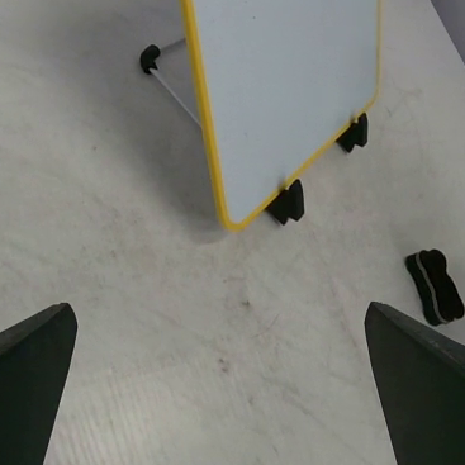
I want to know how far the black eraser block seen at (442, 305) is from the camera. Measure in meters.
0.459 m

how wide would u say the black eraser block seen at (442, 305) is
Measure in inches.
1.4 in

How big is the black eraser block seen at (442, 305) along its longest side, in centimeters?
6.9 cm

